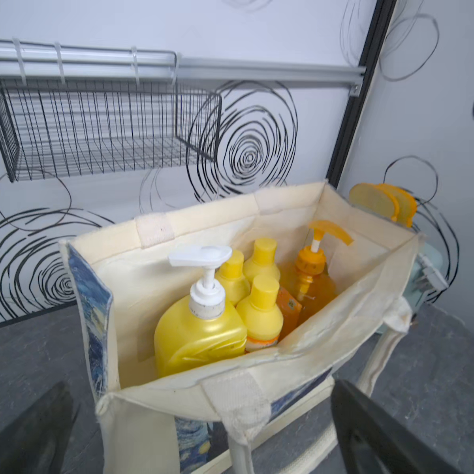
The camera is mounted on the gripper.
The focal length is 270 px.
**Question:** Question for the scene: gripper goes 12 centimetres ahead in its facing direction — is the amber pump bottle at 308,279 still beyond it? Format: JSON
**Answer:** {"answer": true}

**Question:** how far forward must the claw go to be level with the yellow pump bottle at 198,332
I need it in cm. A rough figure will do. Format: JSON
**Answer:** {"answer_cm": 12}

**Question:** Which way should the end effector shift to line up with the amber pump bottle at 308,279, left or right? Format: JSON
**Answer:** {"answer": "right"}

